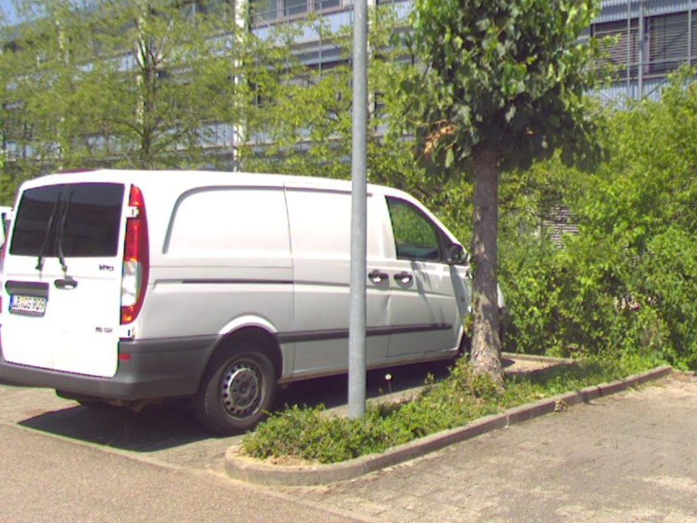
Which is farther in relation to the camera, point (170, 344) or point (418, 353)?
point (418, 353)

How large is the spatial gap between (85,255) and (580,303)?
5.41 m

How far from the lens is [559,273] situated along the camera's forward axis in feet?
32.2

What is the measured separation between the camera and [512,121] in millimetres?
6634

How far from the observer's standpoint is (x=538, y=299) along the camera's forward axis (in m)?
9.71

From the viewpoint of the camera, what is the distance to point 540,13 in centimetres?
640

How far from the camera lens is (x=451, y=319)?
8326 mm

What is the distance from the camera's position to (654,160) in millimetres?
10547

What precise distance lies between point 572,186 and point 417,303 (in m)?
5.10

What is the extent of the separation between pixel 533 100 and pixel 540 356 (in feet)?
13.4

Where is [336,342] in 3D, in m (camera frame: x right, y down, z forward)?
(-0.08, 0.63, 7.10)

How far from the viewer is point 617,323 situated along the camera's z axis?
30.5ft

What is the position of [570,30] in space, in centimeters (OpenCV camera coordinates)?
(180, -181, 684)

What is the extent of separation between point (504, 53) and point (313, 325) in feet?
8.19

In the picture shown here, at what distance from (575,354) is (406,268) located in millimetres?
2848

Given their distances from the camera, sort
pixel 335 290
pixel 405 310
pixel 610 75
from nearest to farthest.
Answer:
pixel 610 75 < pixel 335 290 < pixel 405 310

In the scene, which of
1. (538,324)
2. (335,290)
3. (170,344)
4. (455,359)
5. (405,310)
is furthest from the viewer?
(538,324)

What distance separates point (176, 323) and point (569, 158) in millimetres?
3479

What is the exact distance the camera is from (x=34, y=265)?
6.47m

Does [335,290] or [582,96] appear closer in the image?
[582,96]

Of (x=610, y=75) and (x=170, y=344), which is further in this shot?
(x=610, y=75)

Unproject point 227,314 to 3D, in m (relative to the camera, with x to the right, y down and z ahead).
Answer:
(-0.83, 0.36, 6.25)

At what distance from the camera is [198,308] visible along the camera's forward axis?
6075mm
